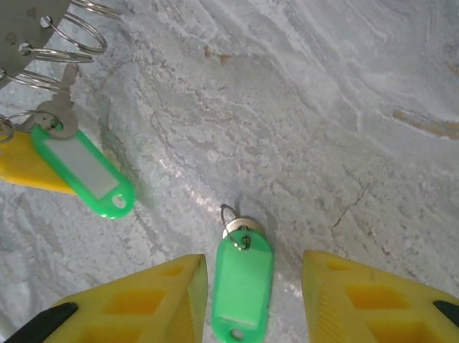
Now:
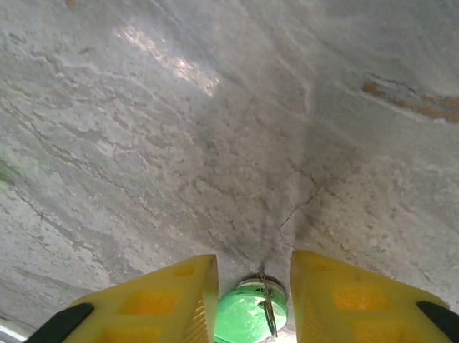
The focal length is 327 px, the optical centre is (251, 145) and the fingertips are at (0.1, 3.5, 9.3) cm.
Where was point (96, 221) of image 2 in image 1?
[182, 221]
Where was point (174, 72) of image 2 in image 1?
[275, 102]
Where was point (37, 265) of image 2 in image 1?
[109, 272]
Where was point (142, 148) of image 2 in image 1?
[239, 156]
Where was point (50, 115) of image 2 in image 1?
[182, 130]
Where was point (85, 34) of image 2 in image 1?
[225, 79]
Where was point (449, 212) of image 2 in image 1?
out of view
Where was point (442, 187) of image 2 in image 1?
[455, 190]
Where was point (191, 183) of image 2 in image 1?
[269, 185]
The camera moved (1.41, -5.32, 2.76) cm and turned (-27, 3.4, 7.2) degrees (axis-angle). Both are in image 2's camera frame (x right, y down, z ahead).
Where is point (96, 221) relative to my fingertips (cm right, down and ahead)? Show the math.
Same point in image 1: (182, 221)
Lens distortion: small
Without the rotation = (182, 221) rotated by (27, -3.4, -7.2) degrees = (162, 74)
Parallax in y = 74 - 221 = -147 px
Pixels from centre = 74 - 145 = -71 px
Depth = (focal length * move down - pixels from centre * move ahead) / parallax = (327 * (-5.32) - (-71) * 2.76) / (-147) = (-1739.64 - (-195.96)) / (-147) = -1543.68 / (-147) = 10.5 cm
Right of the camera = (x - centre x) * depth / focal length = (96 - 251) * 10.5 / 327 = -5.0 cm
Down from the camera = (y - centre y) * depth / focal length = (221 - 145) * 10.5 / 327 = 2.4 cm
Offset = (right, down, depth) - fingertips = (-5.0, 2.4, 10.5) - (0.1, 3.5, 9.3) = (-5.1, -1.1, 1.2) cm
Would the fingertips close on that exact spot? no
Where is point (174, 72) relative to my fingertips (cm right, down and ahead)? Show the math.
Same point in image 1: (275, 102)
Lens distortion: small
Without the rotation = (275, 102) rotated by (27, -3.4, -7.2) degrees = (240, -81)
Parallax in y = -81 - 72 = -153 px
Pixels from centre = -81 - 145 = -226 px
Depth = (focal length * move down - pixels from centre * move ahead) / parallax = (327 * (-5.32) - (-226) * 2.76) / (-153) = (-1739.64 - (-623.76)) / (-153) = -1115.88 / (-153) = 7.3 cm
Right of the camera = (x - centre x) * depth / focal length = (174 - 251) * 7.3 / 327 = -1.7 cm
Down from the camera = (y - centre y) * depth / focal length = (72 - 145) * 7.3 / 327 = -1.6 cm
Offset = (right, down, depth) - fingertips = (-1.7, -1.6, 7.3) - (0.1, 3.5, 9.3) = (-1.8, -5.1, -2.0) cm
Would the fingertips close on that exact spot? no
